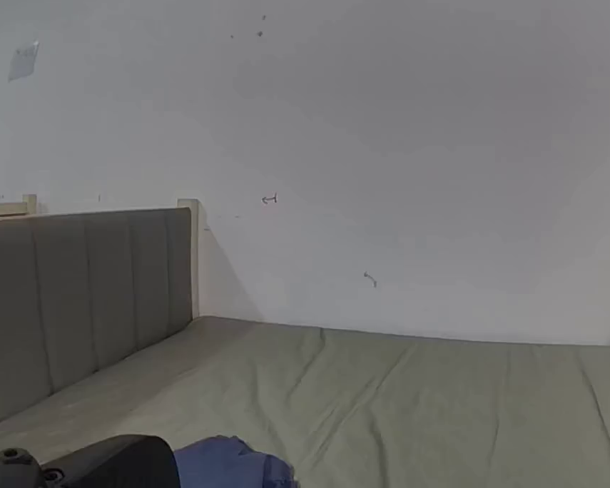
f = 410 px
* **viewer distance to point (404, 115):** 45.5 in
* **viewer distance to point (47, 247):** 29.6 in
* **viewer distance to point (74, 198):** 60.2 in
